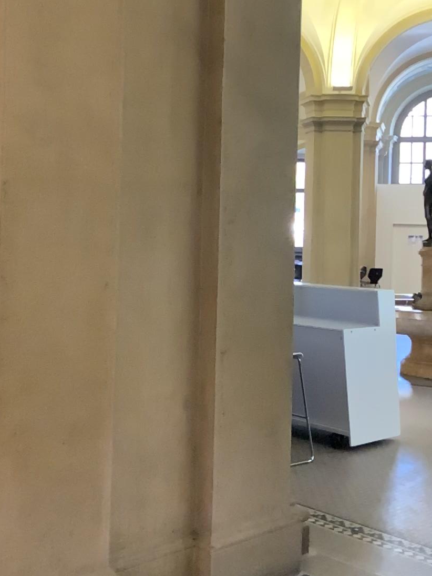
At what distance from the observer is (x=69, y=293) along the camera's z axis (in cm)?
308

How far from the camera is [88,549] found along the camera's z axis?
3.22 metres

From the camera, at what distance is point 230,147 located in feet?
12.2

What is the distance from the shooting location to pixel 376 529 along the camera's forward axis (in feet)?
15.2

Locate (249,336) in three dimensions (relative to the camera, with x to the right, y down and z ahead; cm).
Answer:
(15, 22, 383)

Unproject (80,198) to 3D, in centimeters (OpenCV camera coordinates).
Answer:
(-51, -33, 311)

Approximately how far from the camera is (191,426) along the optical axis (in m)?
3.73

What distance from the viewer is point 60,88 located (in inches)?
117

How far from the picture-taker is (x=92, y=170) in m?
3.15

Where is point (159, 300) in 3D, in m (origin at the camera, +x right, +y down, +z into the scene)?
(-0.24, 0.05, 3.58)

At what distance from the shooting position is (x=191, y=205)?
3.67 metres

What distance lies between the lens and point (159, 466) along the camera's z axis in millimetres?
3614
